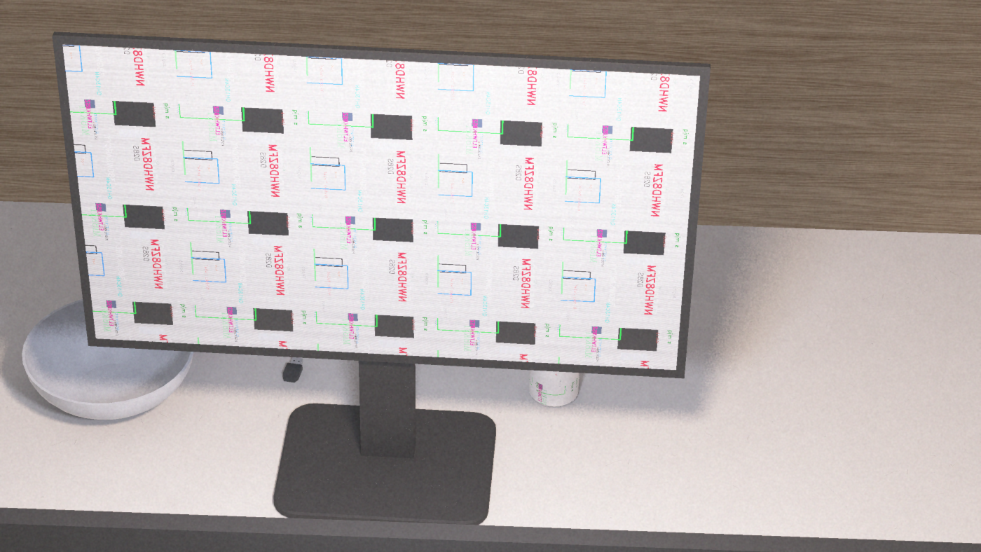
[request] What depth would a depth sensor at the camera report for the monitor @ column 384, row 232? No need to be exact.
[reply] The distance from the camera to the monitor @ column 384, row 232 comes out to 2.3 m.
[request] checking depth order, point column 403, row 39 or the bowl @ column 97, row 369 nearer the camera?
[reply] Measured from the camera, the closer of point column 403, row 39 and the bowl @ column 97, row 369 is the bowl @ column 97, row 369.
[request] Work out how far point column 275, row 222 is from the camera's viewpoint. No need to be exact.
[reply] The distance from the camera to point column 275, row 222 comes out to 2.3 m.
